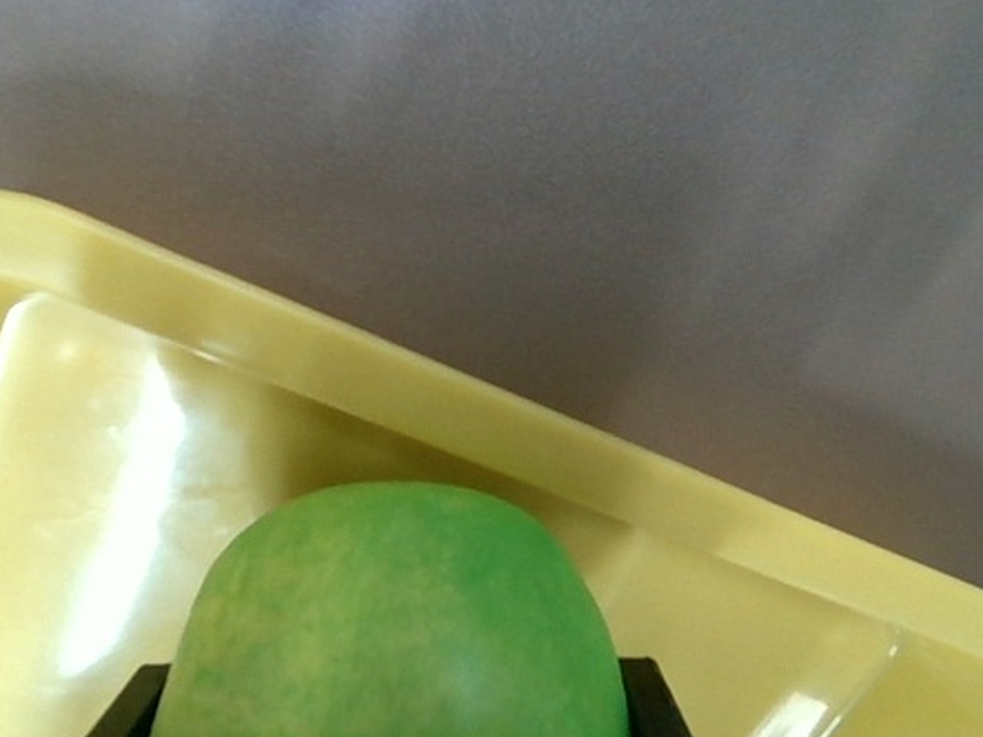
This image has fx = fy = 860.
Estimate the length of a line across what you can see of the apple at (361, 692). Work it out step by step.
True size ≈ 6.9 cm
Edges: (165, 692), (622, 692)
Size in pixels = 622 - 165 = 457 px
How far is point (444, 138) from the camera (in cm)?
15.8
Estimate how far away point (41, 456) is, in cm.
17.2
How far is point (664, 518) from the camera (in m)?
0.159
